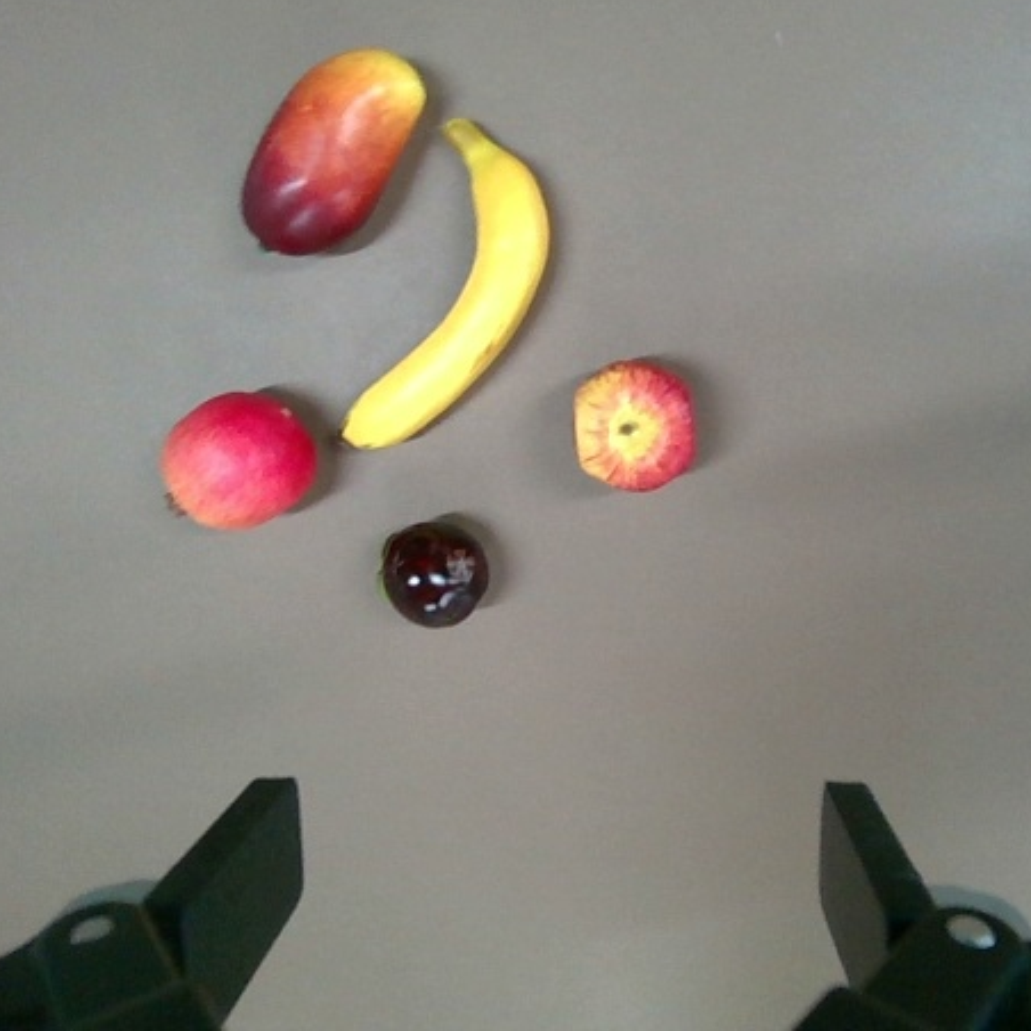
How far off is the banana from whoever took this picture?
482 mm
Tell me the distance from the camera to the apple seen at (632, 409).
457 mm
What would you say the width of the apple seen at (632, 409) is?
62 mm
